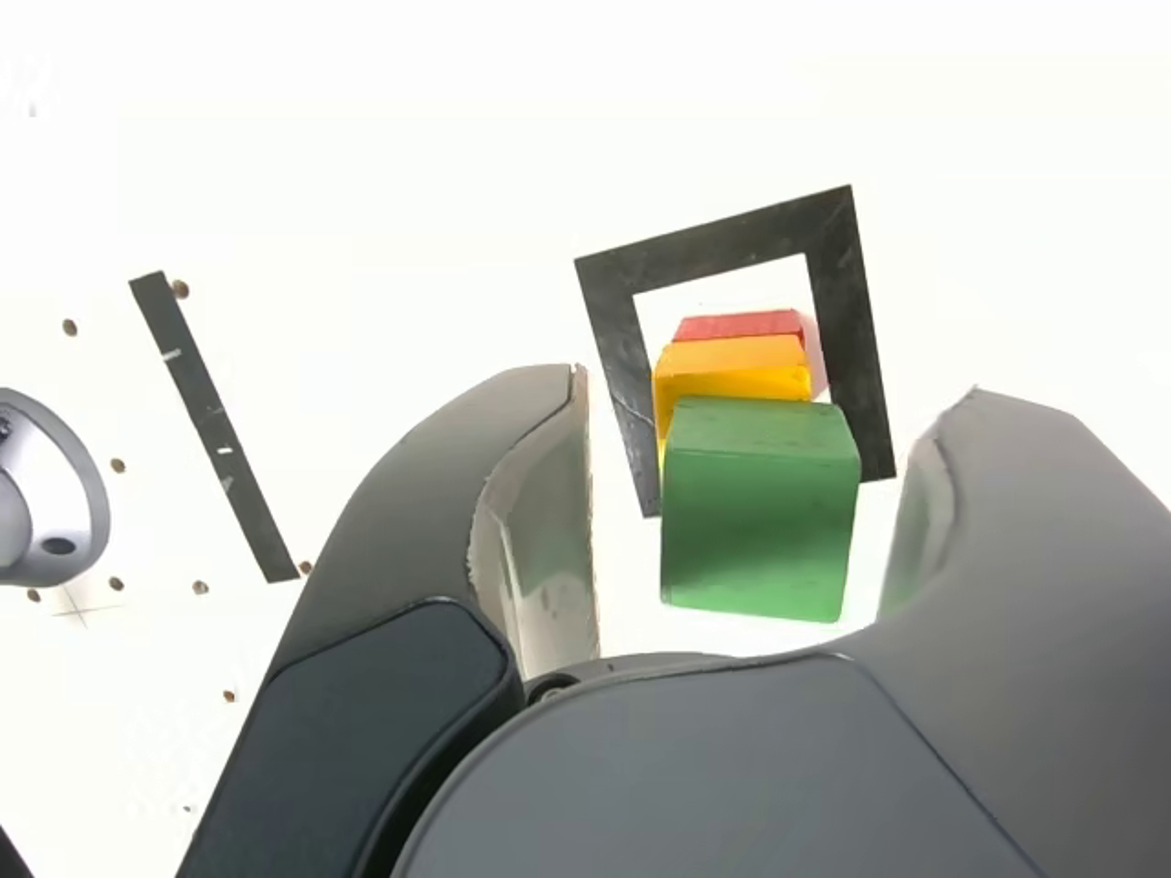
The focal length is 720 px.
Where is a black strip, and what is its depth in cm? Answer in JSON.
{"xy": [160, 310], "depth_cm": 30.5}
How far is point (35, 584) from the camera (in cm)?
35.7
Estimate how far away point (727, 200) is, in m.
0.243
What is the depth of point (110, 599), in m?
0.372
